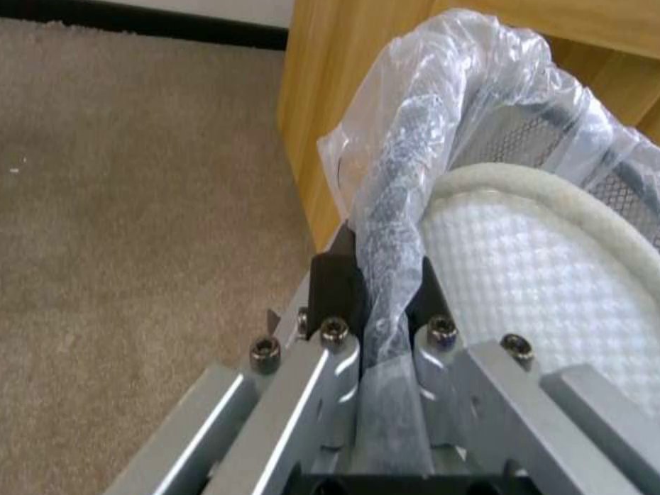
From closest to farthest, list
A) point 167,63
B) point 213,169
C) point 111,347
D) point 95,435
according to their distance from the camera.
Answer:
point 95,435 < point 111,347 < point 213,169 < point 167,63

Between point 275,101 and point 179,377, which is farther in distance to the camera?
point 275,101

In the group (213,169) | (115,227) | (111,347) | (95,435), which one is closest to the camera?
(95,435)

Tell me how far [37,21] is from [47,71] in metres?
0.129

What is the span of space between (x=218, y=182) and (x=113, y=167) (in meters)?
0.167

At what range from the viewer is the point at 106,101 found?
63.8cm

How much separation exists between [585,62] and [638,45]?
0.200m

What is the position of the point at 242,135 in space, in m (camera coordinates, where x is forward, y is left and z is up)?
(0.702, 0.177, 0.170)

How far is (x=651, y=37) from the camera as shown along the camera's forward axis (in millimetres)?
489

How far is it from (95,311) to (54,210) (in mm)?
149

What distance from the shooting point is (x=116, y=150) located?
1.923 feet

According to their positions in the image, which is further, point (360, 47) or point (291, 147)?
point (291, 147)

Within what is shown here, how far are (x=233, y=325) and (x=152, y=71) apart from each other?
48.1cm

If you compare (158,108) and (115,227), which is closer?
(115,227)

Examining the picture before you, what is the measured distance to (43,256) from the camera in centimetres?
46.0

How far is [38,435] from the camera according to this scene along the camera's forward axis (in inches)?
14.36

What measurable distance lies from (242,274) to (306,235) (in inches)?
5.24

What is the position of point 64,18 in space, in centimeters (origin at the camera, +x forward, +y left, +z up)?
(70.2, 53.9, 34.9)

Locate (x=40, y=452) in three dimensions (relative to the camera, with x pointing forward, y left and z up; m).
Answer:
(0.358, 0.302, -0.161)

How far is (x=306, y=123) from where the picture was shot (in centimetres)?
61.4

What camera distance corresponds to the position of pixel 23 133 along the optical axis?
1.796 feet

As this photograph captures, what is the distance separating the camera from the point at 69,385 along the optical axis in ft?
1.299

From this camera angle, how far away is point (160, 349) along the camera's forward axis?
44.7cm
